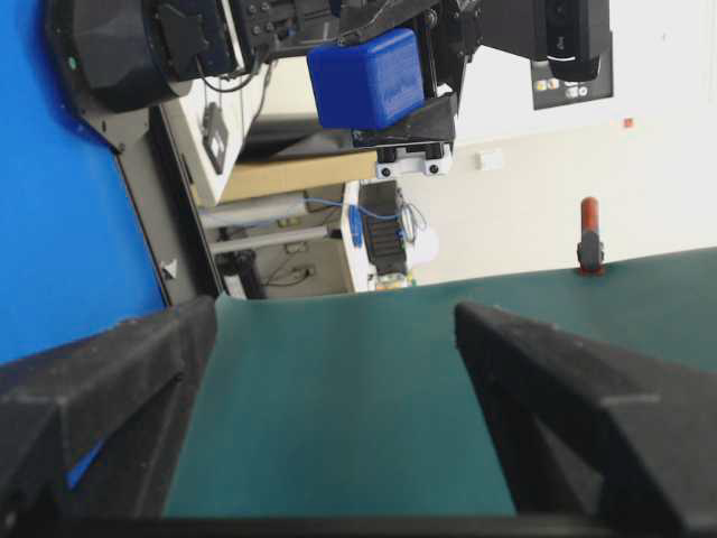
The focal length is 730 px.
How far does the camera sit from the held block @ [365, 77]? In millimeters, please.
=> 321 millimeters
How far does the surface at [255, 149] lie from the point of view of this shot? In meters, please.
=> 2.548 meters
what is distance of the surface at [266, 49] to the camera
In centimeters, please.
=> 73.7 centimeters
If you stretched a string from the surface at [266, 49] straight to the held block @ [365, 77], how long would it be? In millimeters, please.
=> 449 millimeters
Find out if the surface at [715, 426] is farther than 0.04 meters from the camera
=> yes
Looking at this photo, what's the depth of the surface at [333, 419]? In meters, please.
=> 0.751 meters
